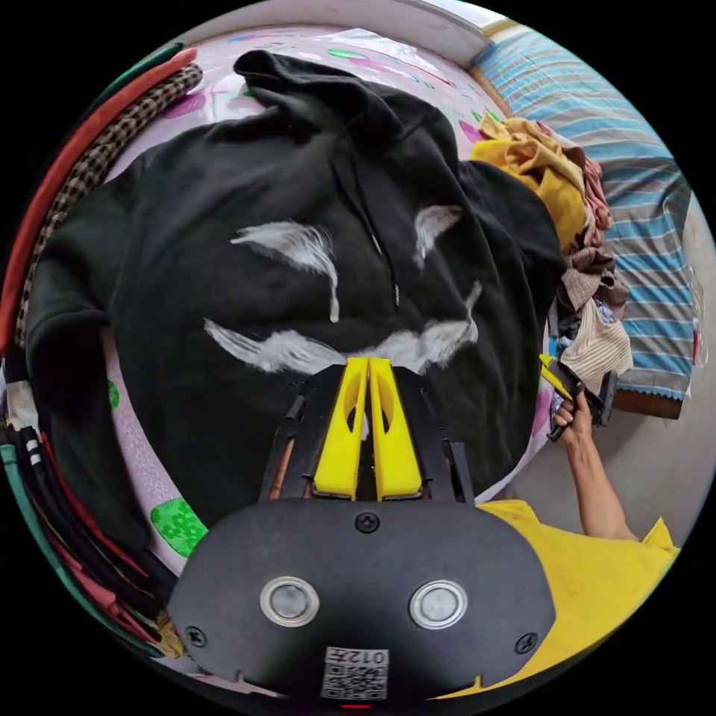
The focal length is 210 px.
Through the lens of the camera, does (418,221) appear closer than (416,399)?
No

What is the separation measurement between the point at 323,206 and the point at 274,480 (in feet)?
0.80

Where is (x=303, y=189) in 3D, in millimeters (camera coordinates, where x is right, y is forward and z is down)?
(-62, 169, -184)

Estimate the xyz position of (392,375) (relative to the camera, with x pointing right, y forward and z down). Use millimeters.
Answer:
(16, 109, 5)

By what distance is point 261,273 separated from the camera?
176mm

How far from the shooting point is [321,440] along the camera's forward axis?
0.08 meters

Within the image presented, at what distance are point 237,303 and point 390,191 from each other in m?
0.23

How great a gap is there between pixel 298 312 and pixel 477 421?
304 mm

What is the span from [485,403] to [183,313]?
418 millimetres

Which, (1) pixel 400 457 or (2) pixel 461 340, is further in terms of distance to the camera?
(2) pixel 461 340

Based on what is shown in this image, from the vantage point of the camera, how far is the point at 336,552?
0.04 meters

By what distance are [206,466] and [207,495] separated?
0.04 m

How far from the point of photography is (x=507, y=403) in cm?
33.8

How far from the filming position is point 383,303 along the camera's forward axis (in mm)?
231

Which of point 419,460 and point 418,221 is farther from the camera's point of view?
point 418,221

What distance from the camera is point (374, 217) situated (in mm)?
213

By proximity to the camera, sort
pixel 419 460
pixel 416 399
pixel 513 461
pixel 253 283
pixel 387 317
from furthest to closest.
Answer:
pixel 513 461 → pixel 387 317 → pixel 253 283 → pixel 416 399 → pixel 419 460

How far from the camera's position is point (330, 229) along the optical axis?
0.646 ft

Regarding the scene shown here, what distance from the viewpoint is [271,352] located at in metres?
0.19

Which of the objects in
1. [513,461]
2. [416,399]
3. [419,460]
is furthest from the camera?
[513,461]

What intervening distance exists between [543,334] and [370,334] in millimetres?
482

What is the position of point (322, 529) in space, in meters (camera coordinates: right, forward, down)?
(-0.010, 0.045, 0.043)

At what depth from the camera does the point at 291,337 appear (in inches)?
7.81
